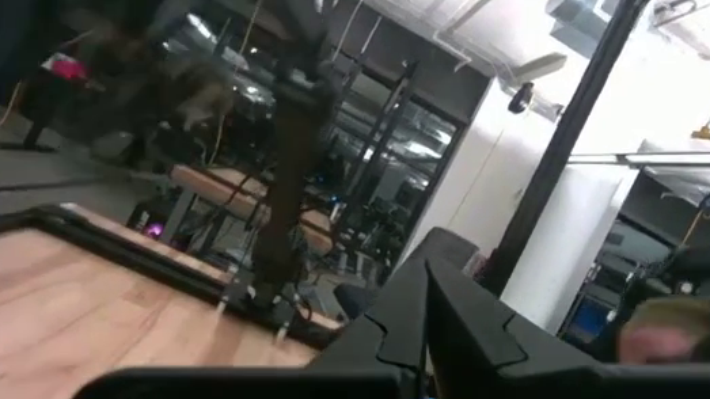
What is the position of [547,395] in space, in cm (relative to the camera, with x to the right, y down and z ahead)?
(1.9, 2.0, 4.3)

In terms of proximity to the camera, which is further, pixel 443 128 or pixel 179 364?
pixel 443 128

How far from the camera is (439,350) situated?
3.42 inches

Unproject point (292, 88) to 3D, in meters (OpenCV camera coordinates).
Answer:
(-0.081, -0.145, 0.584)

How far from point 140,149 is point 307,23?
15.559 feet

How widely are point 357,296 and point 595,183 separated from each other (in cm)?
309.4

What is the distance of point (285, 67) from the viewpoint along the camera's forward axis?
1.916 feet

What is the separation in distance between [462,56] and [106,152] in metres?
3.945

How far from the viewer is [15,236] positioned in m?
0.655

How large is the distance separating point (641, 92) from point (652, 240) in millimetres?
2207

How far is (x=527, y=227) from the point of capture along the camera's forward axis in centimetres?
78.8

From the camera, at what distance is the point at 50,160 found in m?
4.118

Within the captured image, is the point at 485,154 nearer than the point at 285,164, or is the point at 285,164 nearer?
the point at 285,164

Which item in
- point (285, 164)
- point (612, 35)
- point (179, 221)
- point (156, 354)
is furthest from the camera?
point (179, 221)

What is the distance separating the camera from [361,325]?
0.231 feet

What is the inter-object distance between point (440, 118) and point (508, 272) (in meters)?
4.315

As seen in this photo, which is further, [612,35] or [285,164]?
[612,35]

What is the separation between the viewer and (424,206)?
491.2 cm

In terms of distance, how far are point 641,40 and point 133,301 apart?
3998mm

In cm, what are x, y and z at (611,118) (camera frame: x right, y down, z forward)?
(213.8, -67.4, 349.3)

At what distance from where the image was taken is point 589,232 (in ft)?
14.447

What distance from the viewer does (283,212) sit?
0.690 metres

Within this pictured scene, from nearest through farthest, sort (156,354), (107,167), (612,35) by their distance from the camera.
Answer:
(156,354) < (612,35) < (107,167)
